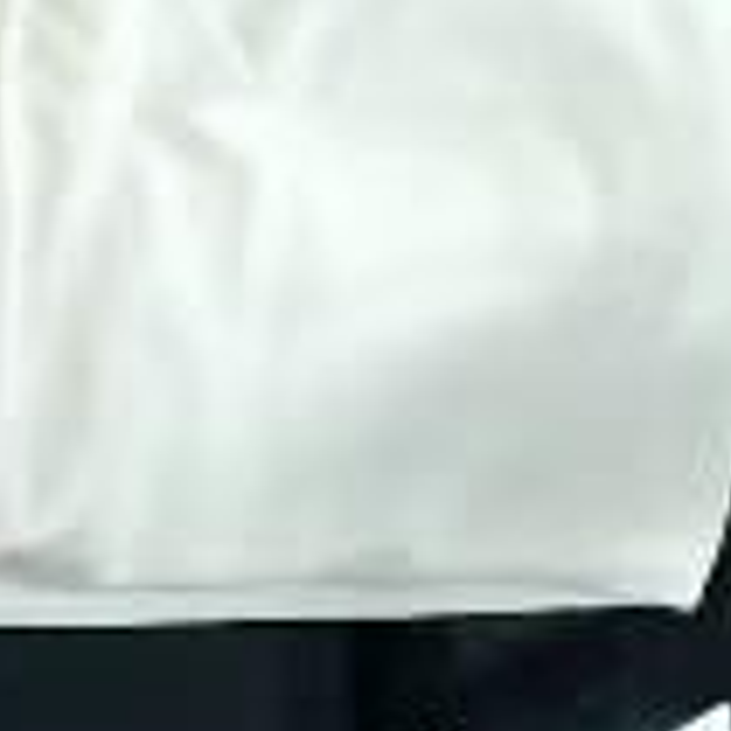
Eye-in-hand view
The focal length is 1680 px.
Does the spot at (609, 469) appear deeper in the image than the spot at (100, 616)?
Yes.
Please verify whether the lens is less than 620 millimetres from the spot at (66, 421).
Yes.
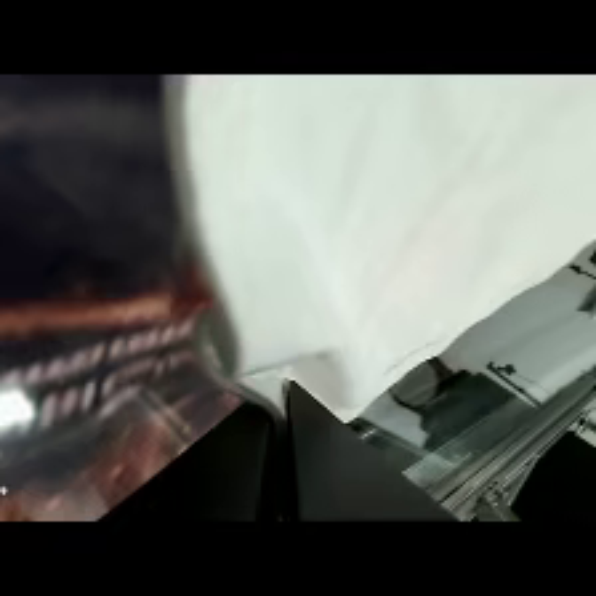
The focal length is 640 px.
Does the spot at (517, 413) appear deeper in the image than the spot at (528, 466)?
No.
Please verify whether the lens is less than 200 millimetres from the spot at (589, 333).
No.
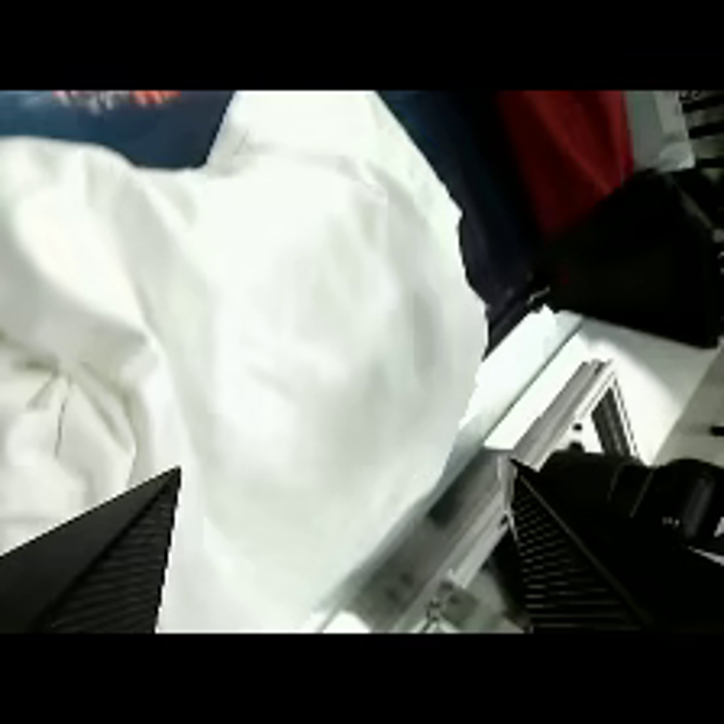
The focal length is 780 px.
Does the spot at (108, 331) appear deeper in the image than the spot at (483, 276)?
No.
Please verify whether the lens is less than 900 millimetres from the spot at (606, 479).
Yes.
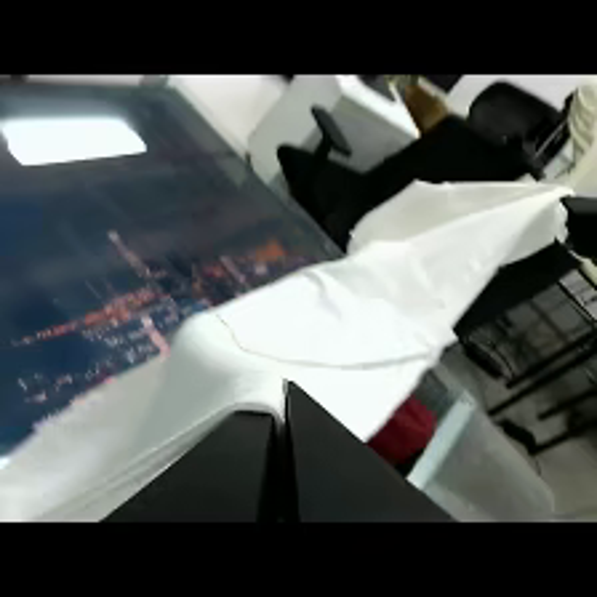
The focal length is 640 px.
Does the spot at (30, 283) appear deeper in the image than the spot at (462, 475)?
No.
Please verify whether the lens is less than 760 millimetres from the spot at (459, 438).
No.
